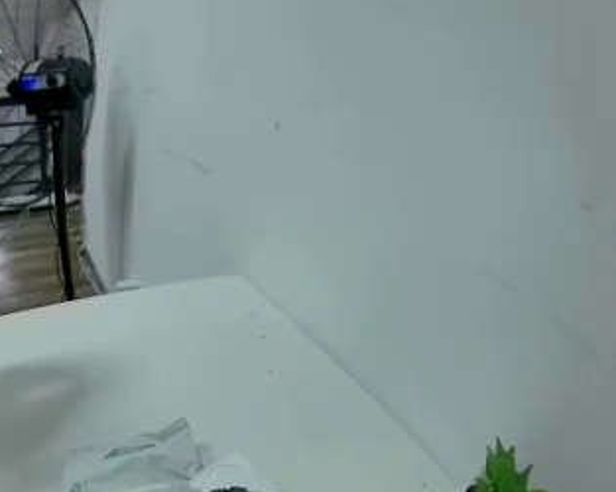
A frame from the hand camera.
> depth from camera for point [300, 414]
around 28.4cm
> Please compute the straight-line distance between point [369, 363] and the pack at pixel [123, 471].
around 30.3cm
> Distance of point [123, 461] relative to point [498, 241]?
around 36.6cm
